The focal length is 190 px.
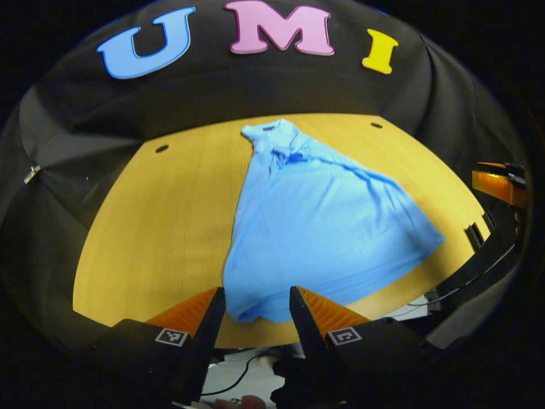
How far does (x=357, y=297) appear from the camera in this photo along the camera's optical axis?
206 mm

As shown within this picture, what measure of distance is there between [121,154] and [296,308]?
0.849 metres

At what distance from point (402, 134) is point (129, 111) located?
3.538ft

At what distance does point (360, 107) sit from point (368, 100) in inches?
2.56

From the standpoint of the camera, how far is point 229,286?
22.4 centimetres

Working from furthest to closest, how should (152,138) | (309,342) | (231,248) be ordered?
(152,138), (231,248), (309,342)

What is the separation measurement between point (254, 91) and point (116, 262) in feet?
2.291

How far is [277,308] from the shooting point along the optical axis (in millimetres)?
202

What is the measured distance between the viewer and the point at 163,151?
1.711 feet

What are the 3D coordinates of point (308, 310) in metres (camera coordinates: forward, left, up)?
(0.101, -0.026, -0.080)

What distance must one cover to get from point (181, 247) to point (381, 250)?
0.334m

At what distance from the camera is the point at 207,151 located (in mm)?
487

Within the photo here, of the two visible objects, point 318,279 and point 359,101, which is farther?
point 359,101

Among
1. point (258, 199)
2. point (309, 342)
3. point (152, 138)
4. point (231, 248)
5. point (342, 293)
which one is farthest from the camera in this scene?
point (152, 138)

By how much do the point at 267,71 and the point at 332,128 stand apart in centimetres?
32.4

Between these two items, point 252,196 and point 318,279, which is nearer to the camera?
point 318,279

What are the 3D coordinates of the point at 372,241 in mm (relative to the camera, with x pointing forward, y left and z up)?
(262, -167, -68)

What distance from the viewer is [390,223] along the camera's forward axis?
283 mm

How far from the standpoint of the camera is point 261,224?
29.4cm

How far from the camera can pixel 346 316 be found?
0.087 meters

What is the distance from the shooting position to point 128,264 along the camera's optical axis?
0.789 feet

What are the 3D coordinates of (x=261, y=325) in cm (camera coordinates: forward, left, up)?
(18.9, 1.0, -17.9)

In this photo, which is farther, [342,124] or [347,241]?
[342,124]
